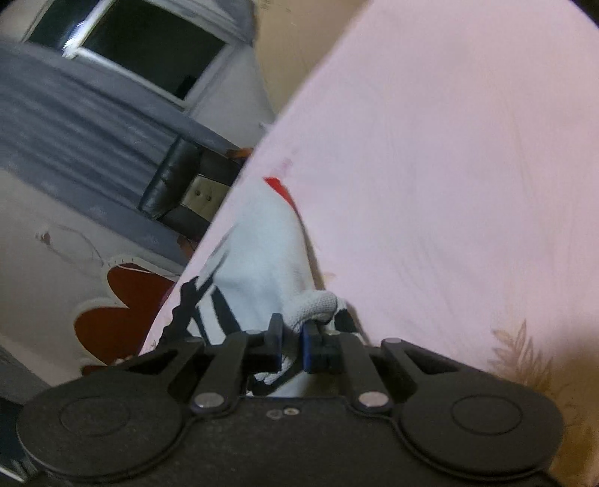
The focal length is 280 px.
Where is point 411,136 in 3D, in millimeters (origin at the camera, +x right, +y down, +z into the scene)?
(67, -70, 141)

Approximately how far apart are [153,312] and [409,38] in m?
1.937

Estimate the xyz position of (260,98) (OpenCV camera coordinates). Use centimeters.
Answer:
(-20.1, -91.7, 142.2)

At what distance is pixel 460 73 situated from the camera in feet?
0.401

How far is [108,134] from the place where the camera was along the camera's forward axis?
1126 millimetres

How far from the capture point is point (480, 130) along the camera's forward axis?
10.2cm

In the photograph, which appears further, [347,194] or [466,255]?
[347,194]

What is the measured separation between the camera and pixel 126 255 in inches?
59.64

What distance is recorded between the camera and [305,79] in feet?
4.514

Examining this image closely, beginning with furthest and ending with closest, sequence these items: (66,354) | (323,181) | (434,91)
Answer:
(66,354)
(323,181)
(434,91)

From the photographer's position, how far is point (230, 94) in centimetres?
136.6

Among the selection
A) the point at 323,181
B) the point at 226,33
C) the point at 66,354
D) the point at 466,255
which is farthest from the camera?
the point at 66,354

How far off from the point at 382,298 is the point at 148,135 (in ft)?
4.938

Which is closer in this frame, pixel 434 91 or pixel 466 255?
pixel 466 255

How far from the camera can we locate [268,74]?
1.308 meters

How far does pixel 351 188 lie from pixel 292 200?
54 mm

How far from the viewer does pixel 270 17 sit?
1120 mm

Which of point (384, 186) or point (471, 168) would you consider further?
point (384, 186)

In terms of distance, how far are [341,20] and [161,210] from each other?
4.996 feet

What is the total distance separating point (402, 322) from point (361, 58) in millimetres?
280

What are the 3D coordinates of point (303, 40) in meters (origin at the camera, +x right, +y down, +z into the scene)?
(0.045, -1.233, 1.242)

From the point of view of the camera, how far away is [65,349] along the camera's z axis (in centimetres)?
161.0

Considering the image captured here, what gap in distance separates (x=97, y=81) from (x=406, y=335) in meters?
1.670
